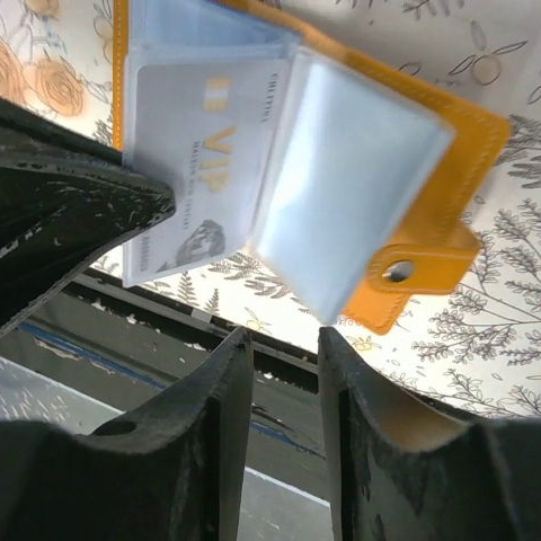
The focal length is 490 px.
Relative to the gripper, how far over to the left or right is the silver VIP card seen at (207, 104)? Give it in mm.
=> Left by 24 mm.
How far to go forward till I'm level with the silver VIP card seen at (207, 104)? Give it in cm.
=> Approximately 5.8 cm.
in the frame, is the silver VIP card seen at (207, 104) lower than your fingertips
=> No.
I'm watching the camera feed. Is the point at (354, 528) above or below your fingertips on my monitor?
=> Below.
